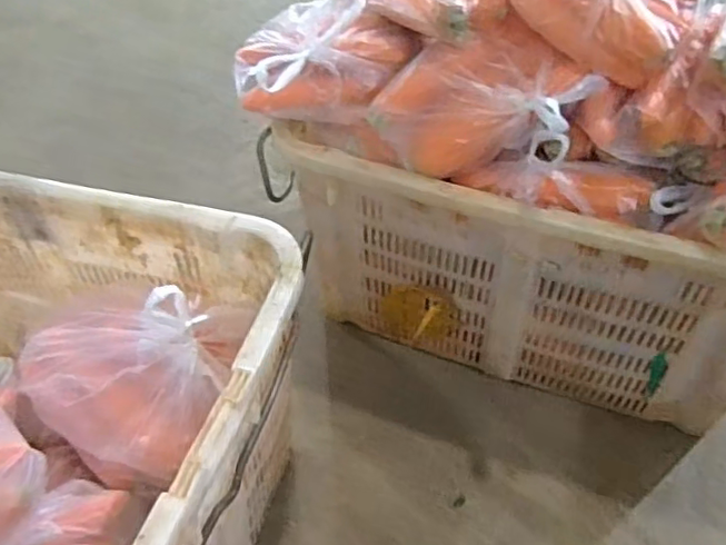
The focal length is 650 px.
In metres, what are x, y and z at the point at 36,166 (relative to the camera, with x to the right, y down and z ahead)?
(-0.712, -0.232, 1.421)

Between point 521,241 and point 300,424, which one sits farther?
point 300,424

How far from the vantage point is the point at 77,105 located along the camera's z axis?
4.629 ft

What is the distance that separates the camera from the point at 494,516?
2.637ft

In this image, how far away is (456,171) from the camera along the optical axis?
707 millimetres

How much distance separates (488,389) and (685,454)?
271mm

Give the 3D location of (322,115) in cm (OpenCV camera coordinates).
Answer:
(-4.5, -17.7, 72.7)

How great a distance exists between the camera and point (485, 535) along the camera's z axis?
78.9 cm

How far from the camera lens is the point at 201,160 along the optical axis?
140.5 centimetres

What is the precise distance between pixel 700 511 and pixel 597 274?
351 mm

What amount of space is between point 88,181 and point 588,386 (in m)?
1.14

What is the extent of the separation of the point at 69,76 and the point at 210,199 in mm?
429

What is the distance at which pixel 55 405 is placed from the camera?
24.34 inches

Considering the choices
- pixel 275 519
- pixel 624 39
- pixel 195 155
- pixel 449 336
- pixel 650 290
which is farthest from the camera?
pixel 195 155

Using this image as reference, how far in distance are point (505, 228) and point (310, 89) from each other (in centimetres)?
26.5

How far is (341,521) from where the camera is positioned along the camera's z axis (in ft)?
2.63

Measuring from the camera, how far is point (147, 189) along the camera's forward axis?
1408 mm

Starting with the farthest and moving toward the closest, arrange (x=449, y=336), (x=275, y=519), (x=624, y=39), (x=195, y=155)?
(x=195, y=155)
(x=449, y=336)
(x=275, y=519)
(x=624, y=39)

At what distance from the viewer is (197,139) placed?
4.665 feet

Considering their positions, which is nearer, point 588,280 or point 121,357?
point 121,357

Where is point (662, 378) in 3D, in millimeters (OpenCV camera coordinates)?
(368, 131, 790)

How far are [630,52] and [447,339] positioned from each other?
17.45 inches

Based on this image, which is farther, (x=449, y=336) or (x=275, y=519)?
(x=449, y=336)
